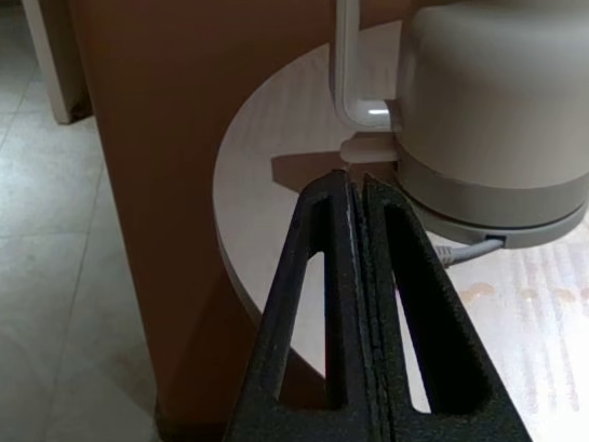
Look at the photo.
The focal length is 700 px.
**Question:** What depth would a depth sensor at the camera report for the surface at <553, 196> in meters? Digits only.
**Answer:** 0.445

**Question:** Say the depth of the kettle at pixel <517, 59>. In meters, please. Digits only.
**Answer:** 0.391

**Question:** Does the camera see the surface at <410, 83> from a shorter distance than the surface at <56, 63>? (Y/N)
**Answer:** Y.

